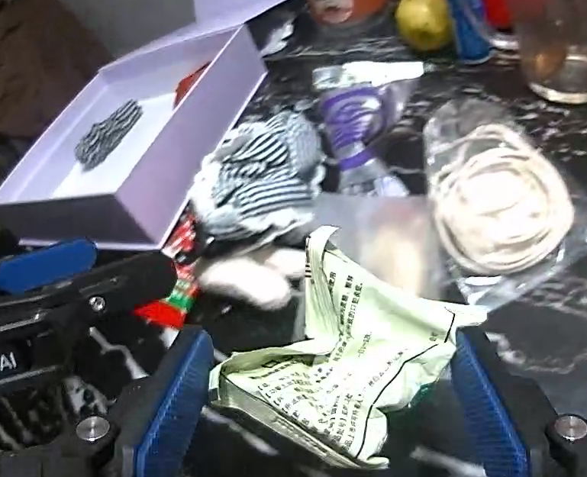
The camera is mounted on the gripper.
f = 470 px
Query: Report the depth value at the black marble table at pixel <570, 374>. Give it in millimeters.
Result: 167 mm.
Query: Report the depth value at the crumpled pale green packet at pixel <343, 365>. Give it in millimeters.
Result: 122 mm.
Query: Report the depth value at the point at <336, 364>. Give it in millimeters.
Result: 123 mm.
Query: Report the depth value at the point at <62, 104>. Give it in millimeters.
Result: 929 mm.
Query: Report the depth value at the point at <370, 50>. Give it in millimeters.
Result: 404 mm.
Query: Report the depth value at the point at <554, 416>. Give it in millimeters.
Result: 74 mm.
